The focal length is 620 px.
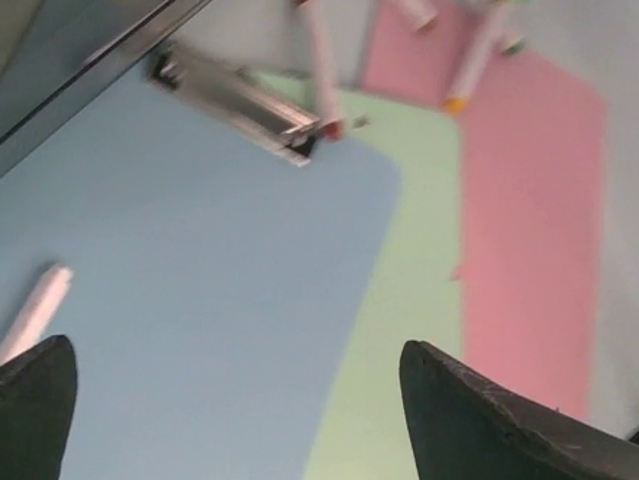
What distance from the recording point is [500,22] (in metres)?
0.454

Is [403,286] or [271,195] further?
[403,286]

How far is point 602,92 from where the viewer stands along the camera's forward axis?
534mm

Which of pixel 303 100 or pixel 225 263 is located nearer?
pixel 225 263

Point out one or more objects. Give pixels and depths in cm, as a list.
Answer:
- blue clipboard (203, 306): 31.3 cm

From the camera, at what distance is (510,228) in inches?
17.36

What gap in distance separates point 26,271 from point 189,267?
0.079 metres

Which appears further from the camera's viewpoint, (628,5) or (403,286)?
(628,5)

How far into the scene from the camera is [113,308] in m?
0.290

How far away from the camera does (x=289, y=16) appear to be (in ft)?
1.266

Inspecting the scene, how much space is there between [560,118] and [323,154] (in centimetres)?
22.4

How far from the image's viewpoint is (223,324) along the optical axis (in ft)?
1.037

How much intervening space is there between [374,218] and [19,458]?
0.286 m

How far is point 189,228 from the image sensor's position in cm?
31.7

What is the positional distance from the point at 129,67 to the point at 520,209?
0.917 feet

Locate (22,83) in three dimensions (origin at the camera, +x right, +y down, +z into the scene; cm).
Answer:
(-14.4, -7.6, 29.1)

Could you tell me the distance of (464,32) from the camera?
0.461 meters

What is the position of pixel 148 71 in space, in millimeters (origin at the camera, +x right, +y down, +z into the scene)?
(-89, -87, 319)
